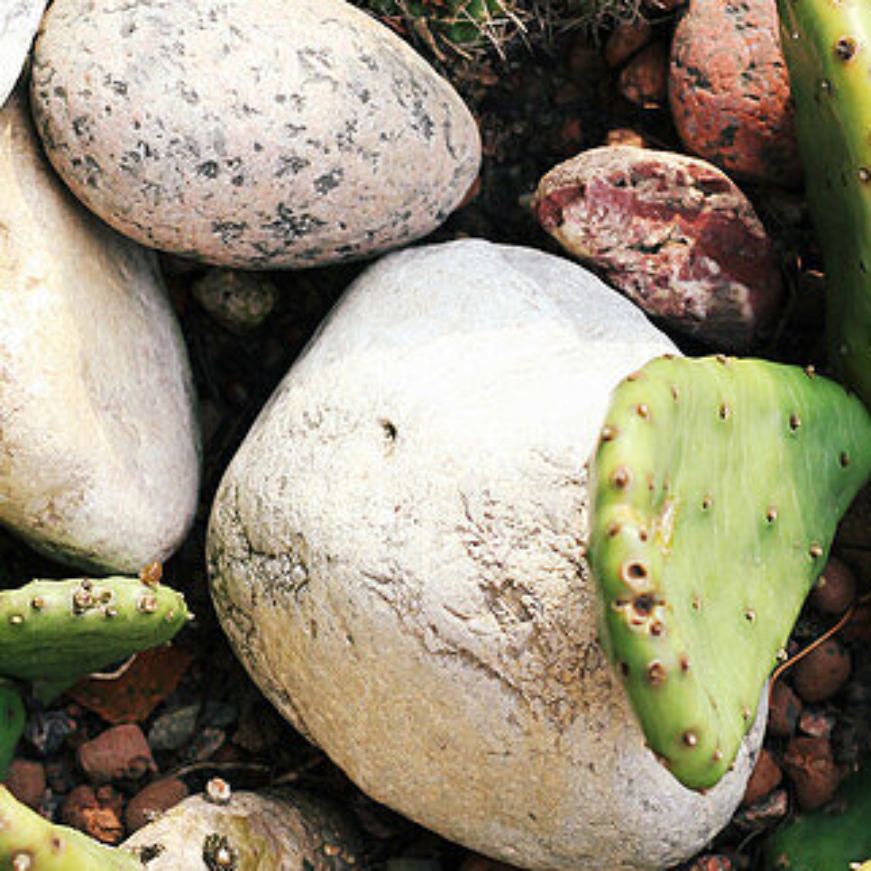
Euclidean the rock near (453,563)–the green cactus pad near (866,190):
88 millimetres.
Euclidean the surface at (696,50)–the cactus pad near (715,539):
112 millimetres.
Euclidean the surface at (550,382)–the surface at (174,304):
81 millimetres.
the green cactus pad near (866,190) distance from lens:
473 millimetres.
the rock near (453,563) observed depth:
498 millimetres.
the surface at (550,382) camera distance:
506 millimetres.
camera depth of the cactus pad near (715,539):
466 millimetres.
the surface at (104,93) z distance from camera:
509 millimetres.
